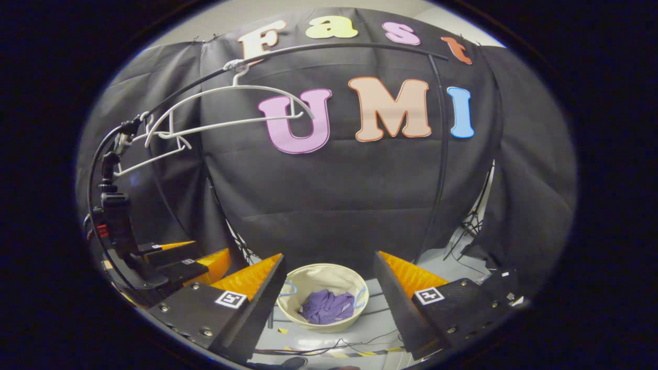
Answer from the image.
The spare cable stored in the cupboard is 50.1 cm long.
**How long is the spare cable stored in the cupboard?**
50.1 cm

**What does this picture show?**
A fisheye view shows gripper fingers around a round cream basket holding purple fabric, with white hangers on a dark rail and colourful letters on a black cloth backdrop.

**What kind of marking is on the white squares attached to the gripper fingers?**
They carry black-and-white square marker patterns.

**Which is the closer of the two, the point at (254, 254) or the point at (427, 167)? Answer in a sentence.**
Of the point at (254, 254) and the point at (427, 167), the camera is closer to the point at (427, 167).

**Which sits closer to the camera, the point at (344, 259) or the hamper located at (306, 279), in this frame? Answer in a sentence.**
Between the point at (344, 259) and the hamper located at (306, 279), the lens is nearest to the hamper located at (306, 279).

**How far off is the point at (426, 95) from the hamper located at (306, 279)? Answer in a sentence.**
From the hamper located at (306, 279) to the point at (426, 95) it is 1155 mm.

